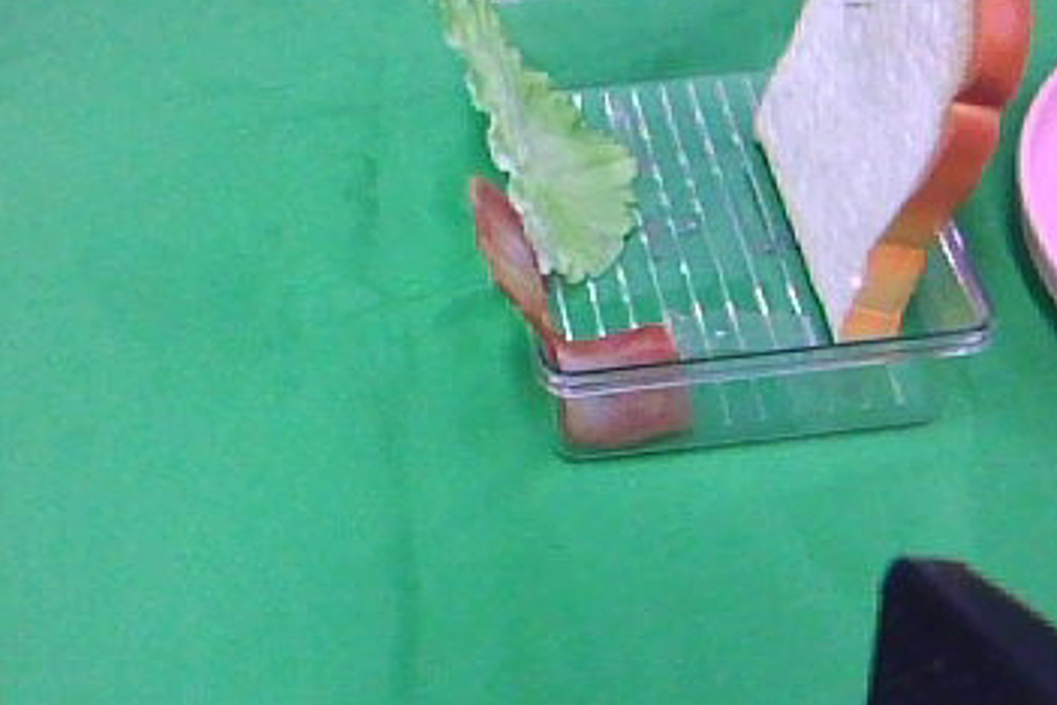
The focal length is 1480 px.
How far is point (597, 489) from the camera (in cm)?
45.8
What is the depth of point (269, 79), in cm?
59.3
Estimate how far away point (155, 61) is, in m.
0.605
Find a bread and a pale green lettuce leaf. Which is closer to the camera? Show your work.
Bread: pixel (880, 112), depth ≈ 45.4 cm
Pale green lettuce leaf: pixel (570, 173), depth ≈ 53.7 cm
Compare the depths: 45.4 < 53.7
Closer to the camera: bread
